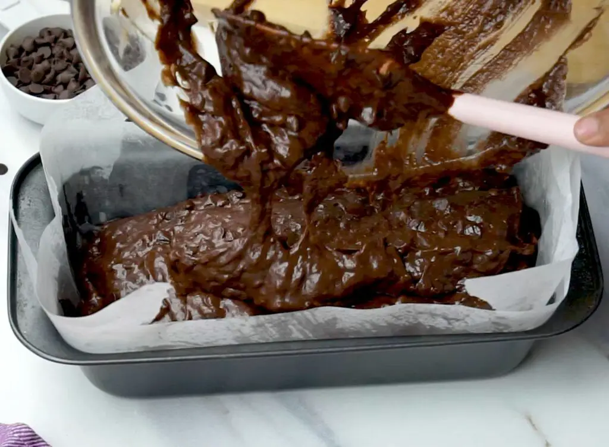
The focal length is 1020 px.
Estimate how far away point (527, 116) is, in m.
0.390
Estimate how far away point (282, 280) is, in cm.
47.6
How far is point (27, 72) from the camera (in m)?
0.559
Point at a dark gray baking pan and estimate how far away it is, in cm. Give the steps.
Pixel: (281, 356)
Endpoints: (13, 322), (580, 322)
Apparent span = 580 - 13 = 567 px
Actual span ≈ 25.5 cm
Distance = focal length * actual span / apparent span = 1020 * 25.5 / 567 = 45.9 cm
